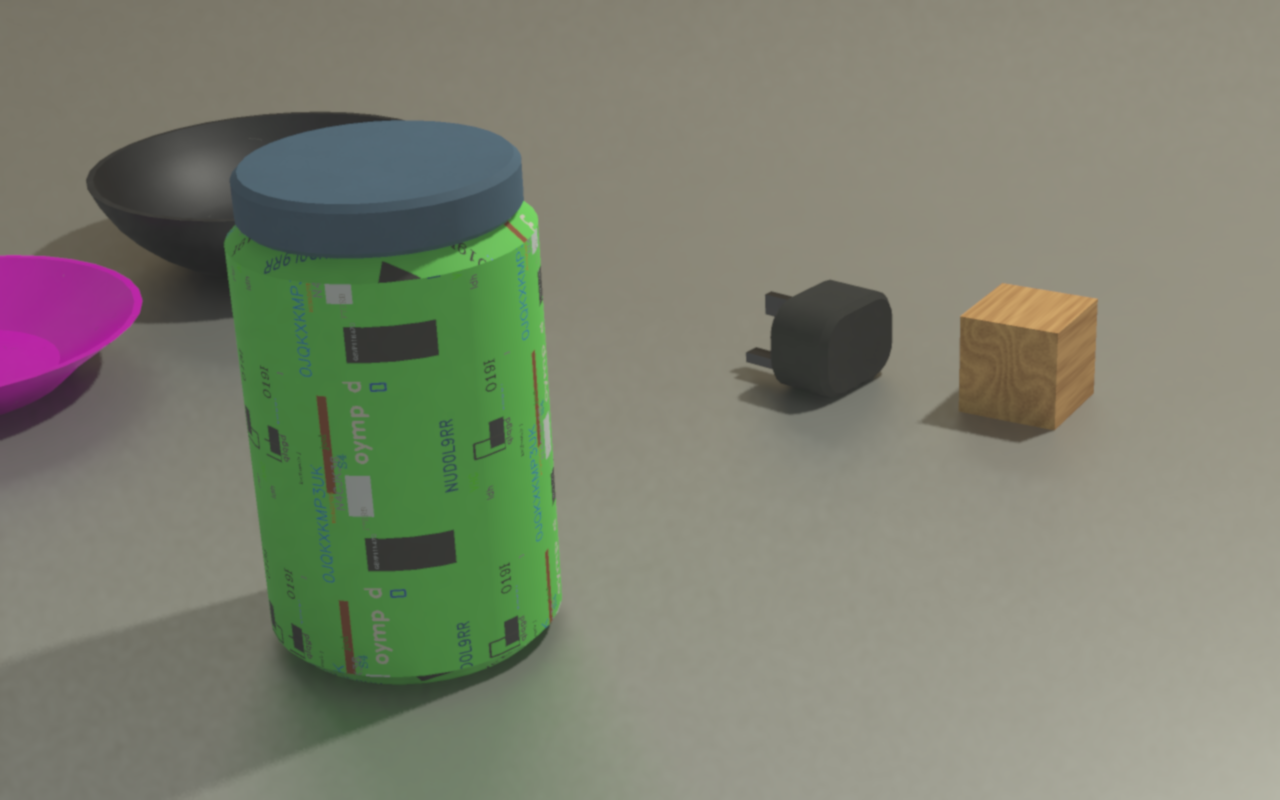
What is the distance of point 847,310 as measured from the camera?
79.0cm

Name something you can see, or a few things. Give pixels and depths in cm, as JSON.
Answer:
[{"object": "cube", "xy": [1027, 355], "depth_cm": 76.2}]

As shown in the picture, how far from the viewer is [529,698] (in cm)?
61.9

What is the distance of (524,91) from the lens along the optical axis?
119.5 centimetres

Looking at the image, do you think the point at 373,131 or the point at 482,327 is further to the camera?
the point at 373,131

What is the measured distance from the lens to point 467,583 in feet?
2.02

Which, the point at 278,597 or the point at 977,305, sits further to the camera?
the point at 977,305

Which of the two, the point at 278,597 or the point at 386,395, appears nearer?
the point at 386,395

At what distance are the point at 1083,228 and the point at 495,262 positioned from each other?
0.43 meters

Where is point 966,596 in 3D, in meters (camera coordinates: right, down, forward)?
(0.097, 0.059, 0.662)

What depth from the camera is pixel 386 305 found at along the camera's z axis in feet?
1.89

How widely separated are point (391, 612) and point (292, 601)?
1.28 inches

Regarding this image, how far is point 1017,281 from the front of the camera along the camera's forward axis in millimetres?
901

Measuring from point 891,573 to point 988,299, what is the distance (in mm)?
147

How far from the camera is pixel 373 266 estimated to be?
1.890 ft

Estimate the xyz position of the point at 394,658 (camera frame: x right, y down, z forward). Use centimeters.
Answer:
(-6.8, 7.2, 61.8)

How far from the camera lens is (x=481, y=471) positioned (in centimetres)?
60.5

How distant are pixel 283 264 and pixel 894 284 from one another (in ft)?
1.24
